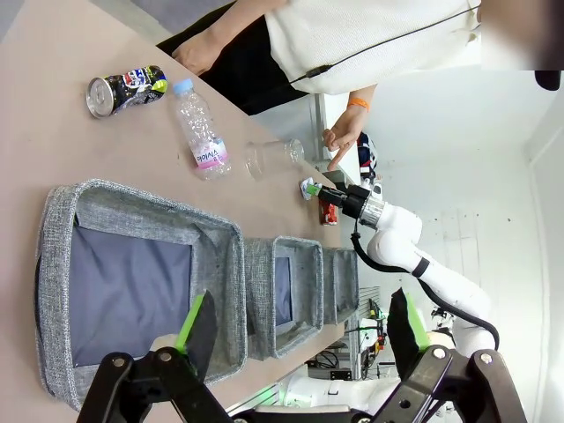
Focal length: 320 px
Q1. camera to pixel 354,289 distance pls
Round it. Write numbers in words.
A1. one hundred ten centimetres

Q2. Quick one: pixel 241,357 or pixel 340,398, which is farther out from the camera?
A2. pixel 340,398

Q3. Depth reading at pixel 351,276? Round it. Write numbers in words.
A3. one hundred eleven centimetres

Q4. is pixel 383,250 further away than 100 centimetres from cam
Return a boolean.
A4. false

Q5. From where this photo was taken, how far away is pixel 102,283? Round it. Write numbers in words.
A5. thirty-two centimetres

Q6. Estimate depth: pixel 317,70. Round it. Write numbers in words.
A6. seventy-one centimetres

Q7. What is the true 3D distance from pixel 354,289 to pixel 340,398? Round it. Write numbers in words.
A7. thirty-nine centimetres

